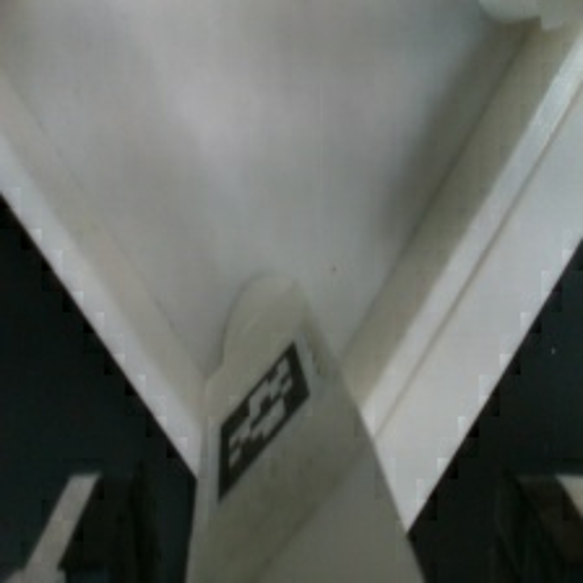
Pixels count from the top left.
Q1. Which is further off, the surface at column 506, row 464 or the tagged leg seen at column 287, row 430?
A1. The surface at column 506, row 464.

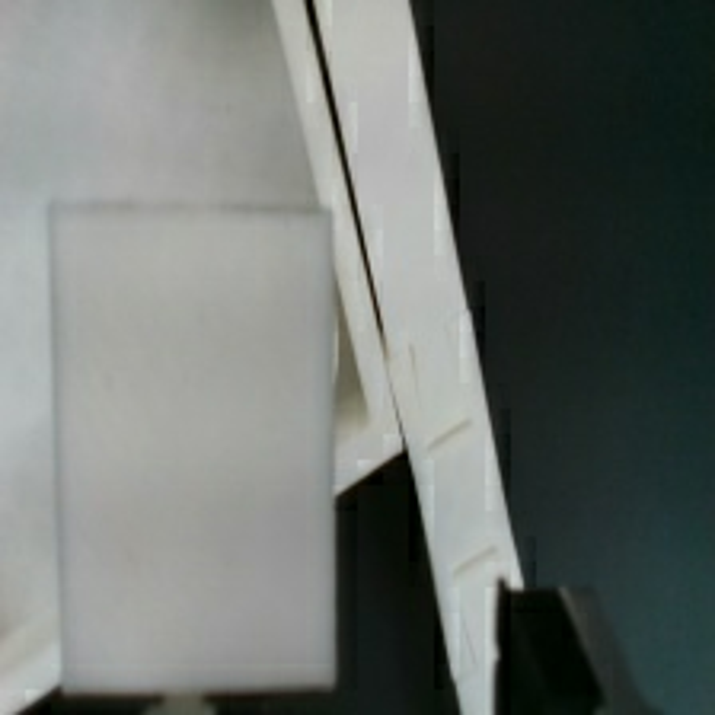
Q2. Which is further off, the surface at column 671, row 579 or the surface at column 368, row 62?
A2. The surface at column 671, row 579.

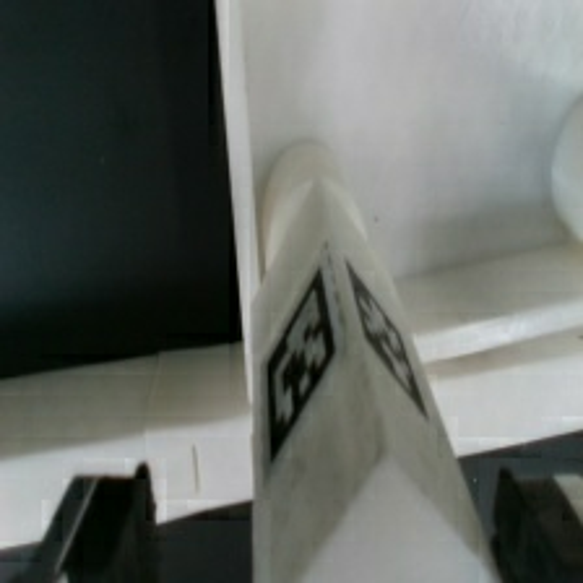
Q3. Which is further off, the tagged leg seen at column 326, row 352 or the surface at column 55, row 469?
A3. The surface at column 55, row 469.

